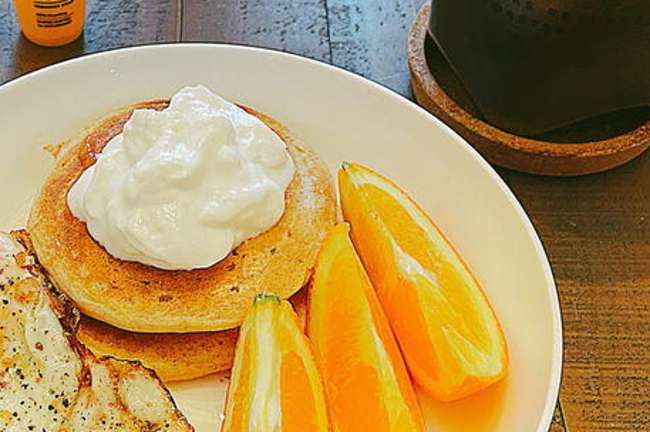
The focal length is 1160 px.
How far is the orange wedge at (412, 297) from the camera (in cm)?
30.5
